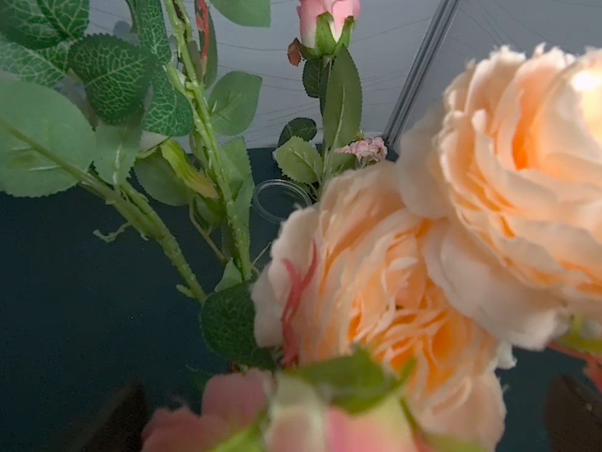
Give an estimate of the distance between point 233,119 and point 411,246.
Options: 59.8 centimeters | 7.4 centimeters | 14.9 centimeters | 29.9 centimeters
14.9 centimeters
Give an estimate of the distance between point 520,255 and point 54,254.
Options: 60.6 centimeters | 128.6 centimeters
60.6 centimeters
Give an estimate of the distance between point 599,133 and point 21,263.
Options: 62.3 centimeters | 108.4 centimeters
62.3 centimeters
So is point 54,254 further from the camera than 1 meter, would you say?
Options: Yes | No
No
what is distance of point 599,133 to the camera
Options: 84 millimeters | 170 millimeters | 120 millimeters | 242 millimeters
84 millimeters
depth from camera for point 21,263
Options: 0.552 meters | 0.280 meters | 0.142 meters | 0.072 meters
0.552 meters
